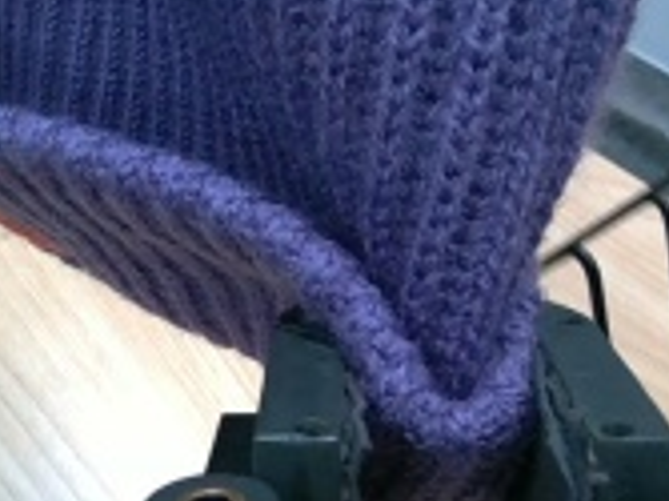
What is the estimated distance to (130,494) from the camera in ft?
1.152

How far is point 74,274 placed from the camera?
437mm

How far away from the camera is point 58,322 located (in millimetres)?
415

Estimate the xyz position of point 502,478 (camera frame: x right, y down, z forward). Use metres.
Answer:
(0.018, 0.024, 0.091)

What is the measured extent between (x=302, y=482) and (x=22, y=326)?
370mm

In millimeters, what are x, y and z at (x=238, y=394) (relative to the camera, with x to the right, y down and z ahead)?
(-43, 65, 386)

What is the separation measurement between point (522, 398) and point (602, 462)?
14mm

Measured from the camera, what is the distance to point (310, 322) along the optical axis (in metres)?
0.093

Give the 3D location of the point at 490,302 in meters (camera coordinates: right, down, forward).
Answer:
(0.015, 0.005, 0.084)

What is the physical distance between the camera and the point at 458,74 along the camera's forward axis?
0.242 ft

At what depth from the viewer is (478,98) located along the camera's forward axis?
0.243 feet

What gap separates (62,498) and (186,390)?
0.070 metres

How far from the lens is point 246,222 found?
8.6cm

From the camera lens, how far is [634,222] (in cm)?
47.4

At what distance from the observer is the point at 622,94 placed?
1565 millimetres

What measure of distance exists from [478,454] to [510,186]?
1.09 inches
